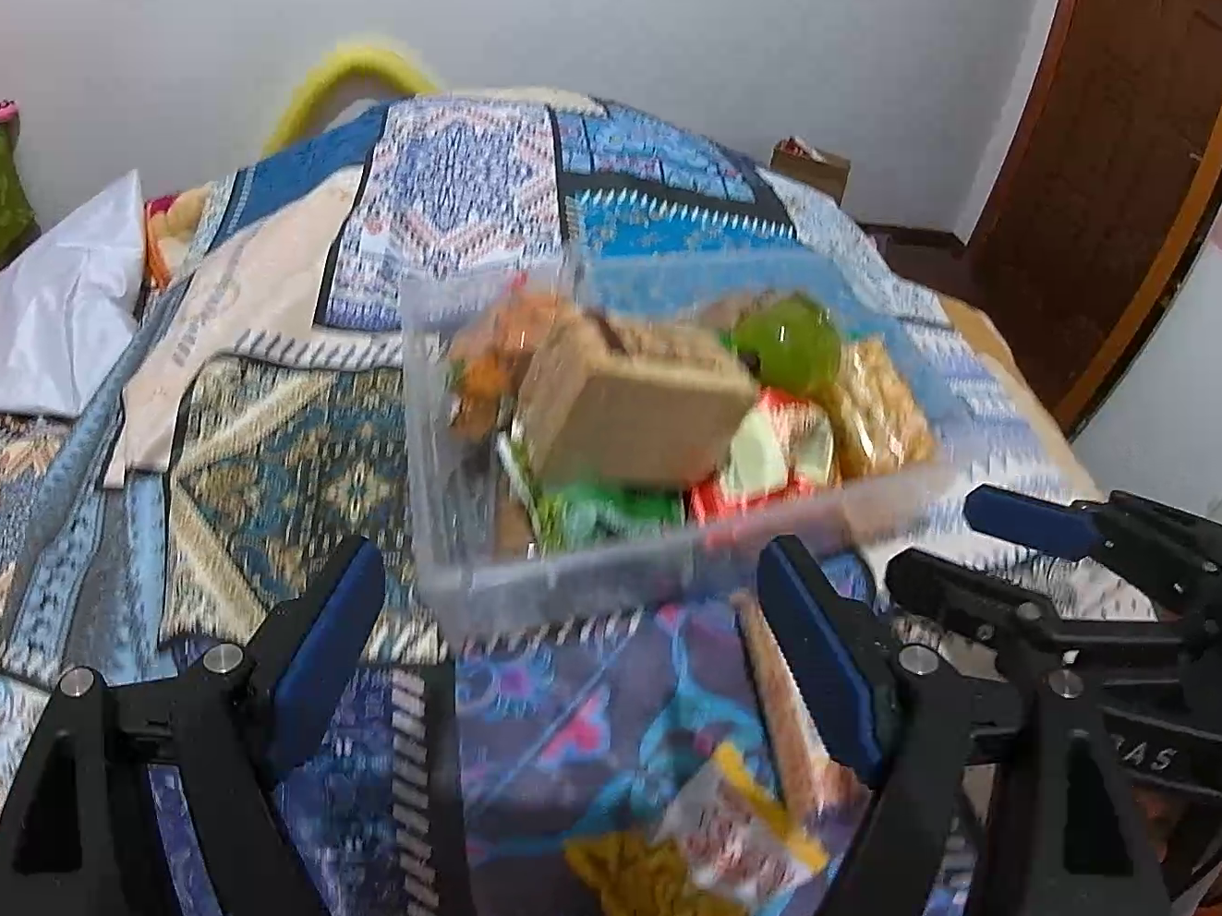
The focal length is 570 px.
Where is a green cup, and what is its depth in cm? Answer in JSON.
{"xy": [790, 351], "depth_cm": 23.9}
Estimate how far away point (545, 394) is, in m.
0.190
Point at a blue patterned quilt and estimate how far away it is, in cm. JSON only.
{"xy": [471, 185], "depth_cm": 43.4}
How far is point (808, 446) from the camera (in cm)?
23.7
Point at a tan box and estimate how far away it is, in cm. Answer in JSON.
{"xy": [647, 406], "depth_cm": 18.2}
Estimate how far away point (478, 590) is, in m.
0.169
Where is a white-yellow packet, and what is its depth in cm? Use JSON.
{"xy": [739, 831], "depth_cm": 14.2}
